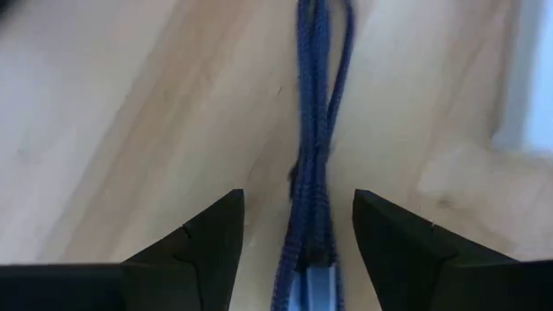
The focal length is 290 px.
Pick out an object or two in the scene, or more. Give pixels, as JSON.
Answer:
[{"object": "cable", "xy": [314, 147]}]

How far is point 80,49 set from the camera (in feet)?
0.454

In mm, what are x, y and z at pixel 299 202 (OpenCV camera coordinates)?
(9, 19, 116)

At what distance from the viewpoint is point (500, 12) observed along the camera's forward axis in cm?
12.1

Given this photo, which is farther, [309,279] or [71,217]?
[71,217]

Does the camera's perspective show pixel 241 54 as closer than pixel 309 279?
No

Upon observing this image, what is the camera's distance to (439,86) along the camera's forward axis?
123mm

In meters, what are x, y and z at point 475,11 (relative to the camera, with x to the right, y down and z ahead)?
(0.084, -0.061, 0.122)

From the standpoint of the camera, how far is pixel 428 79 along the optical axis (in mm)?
123

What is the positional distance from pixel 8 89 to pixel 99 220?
0.080 m

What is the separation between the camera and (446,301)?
58 mm

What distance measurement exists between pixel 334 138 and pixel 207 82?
0.203 ft

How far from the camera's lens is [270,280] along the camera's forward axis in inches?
4.75

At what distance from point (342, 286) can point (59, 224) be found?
12.8cm

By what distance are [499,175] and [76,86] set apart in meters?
0.192

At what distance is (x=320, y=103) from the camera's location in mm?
118

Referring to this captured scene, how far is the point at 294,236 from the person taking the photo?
0.113m
